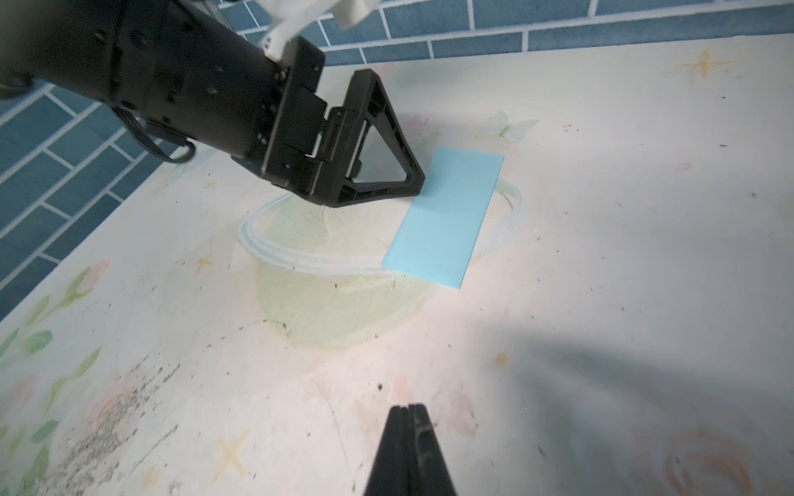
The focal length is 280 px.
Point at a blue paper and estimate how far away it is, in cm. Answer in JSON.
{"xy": [431, 246], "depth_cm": 21.3}
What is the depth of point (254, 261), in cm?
26.8
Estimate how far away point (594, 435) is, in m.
0.13
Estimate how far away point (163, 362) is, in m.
0.24
